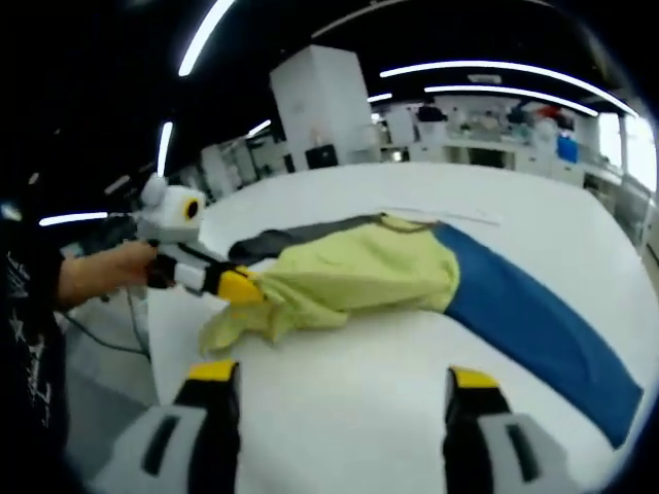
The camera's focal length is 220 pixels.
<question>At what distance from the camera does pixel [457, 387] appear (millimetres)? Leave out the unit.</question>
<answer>80</answer>
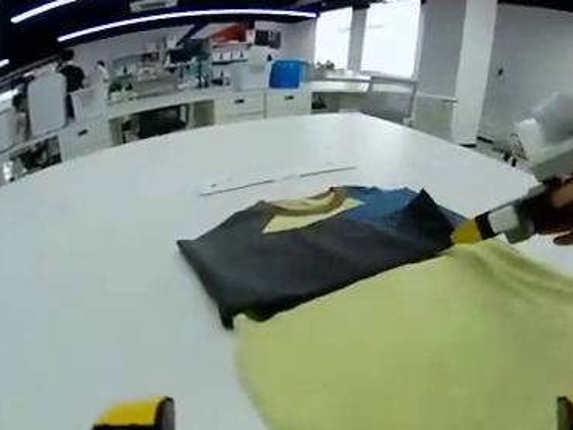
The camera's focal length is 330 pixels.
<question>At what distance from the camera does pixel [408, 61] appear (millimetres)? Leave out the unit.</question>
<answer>5031</answer>
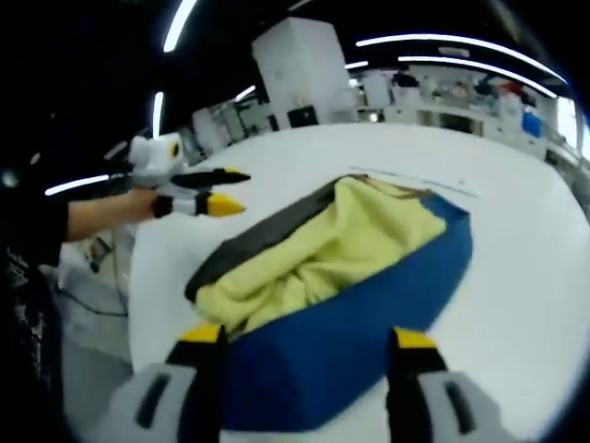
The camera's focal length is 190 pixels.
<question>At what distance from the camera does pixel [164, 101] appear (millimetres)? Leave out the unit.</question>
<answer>3051</answer>
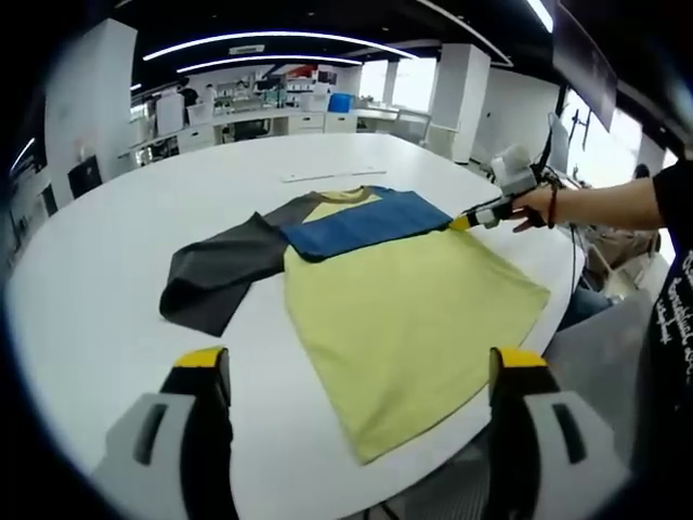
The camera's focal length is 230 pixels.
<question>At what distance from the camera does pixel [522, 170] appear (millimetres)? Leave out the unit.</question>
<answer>275</answer>
